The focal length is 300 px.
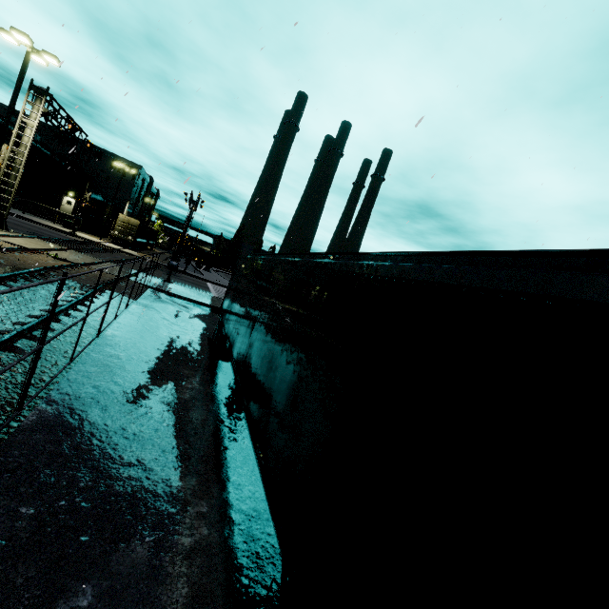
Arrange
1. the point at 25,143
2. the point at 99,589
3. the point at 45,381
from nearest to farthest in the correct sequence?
the point at 99,589, the point at 45,381, the point at 25,143

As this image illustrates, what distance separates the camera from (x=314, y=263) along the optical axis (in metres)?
4.38

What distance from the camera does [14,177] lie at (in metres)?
18.3

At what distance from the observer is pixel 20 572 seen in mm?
2898

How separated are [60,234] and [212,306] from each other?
74.8 ft

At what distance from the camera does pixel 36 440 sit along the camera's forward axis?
425 cm

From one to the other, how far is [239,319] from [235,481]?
4.22m

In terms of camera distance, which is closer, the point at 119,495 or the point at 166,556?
the point at 166,556

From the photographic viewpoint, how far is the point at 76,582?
2980mm

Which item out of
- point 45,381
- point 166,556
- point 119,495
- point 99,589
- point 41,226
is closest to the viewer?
point 99,589

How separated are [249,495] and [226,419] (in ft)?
7.85

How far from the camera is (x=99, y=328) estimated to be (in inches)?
320

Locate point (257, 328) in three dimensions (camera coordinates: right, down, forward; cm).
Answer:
(-96, 50, 623)

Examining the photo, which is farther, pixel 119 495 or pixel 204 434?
pixel 204 434

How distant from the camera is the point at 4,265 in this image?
11.6m

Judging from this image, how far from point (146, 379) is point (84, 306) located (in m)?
4.47

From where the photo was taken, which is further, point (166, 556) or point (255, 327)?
point (255, 327)

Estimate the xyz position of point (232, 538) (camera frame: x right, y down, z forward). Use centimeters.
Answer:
(-97, 315, 410)

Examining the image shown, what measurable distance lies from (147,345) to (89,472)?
5.50 metres

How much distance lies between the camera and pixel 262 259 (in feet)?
26.8

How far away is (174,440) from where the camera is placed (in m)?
5.70

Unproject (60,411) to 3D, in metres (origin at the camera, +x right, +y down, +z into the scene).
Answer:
(-3.91, 1.72, 4.88)

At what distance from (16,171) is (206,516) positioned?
23907 millimetres
